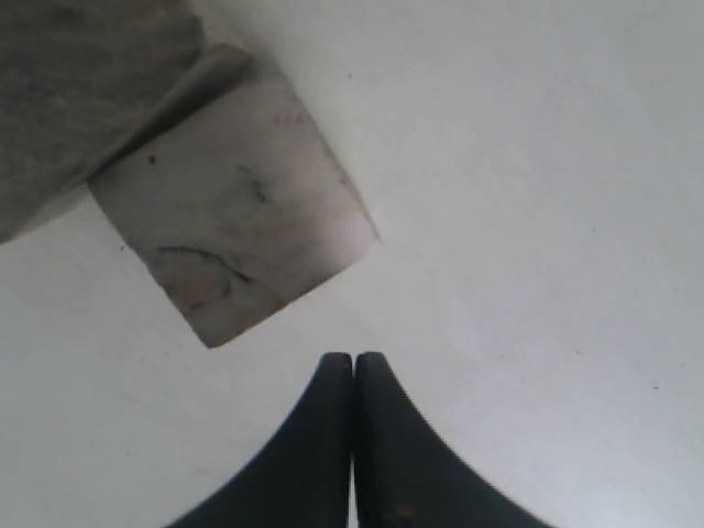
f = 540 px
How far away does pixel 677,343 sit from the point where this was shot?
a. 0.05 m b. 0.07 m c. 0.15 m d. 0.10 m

c

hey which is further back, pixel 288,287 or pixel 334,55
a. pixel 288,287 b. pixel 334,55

b

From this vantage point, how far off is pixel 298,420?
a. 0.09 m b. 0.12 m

a

